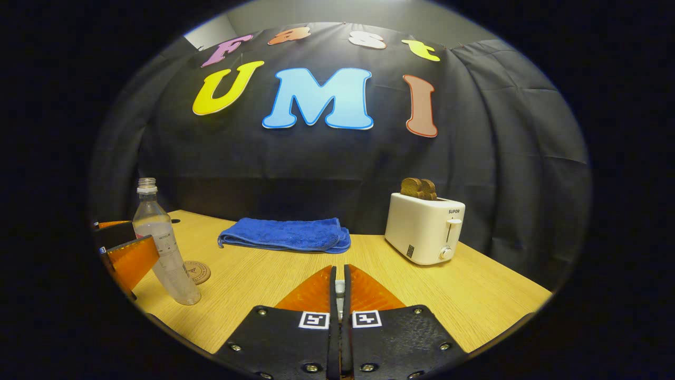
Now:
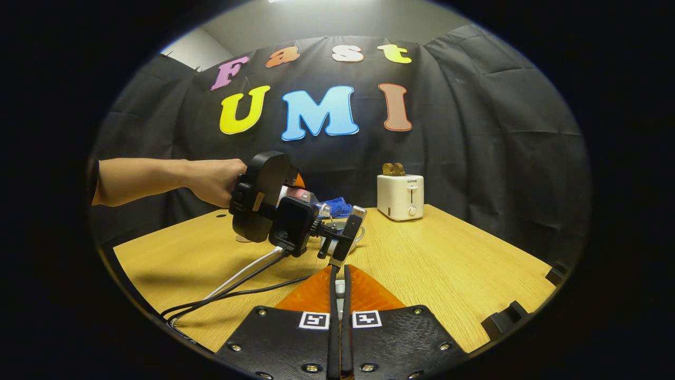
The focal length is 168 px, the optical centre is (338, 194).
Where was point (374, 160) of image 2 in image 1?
[387, 171]
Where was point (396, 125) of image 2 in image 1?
[420, 128]
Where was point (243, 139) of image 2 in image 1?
[216, 122]
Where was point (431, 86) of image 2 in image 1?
[460, 91]
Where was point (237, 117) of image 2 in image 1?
[215, 95]
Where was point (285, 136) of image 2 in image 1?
[267, 122]
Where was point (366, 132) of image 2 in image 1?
[382, 130]
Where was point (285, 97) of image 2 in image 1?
[279, 74]
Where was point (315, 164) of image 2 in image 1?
[303, 166]
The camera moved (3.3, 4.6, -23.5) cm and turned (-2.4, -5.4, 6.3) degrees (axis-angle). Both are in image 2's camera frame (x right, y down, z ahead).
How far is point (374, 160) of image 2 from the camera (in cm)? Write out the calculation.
Match in image 1: (387, 171)
Lens distortion: small
With the camera's turn undone = (387, 171) rotated by (2.4, 5.4, -6.3) degrees = (402, 157)
Disparity in x = 402 - 374 = 28 px
Pixels from centre = 402 - 338 = 64 px
Depth = (focal length × move right - pixels from centre × move ahead) / disparity = (168 × 3.3 - 64 × (-23.5)) / 28 = (554.4 - (-1504)) / 28 = 2058.4 / 28 = 73.5 cm
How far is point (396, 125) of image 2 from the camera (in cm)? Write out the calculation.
Match in image 1: (420, 128)
Lens distortion: too large to triangulate
Depth by eye ≈ 71.2 cm
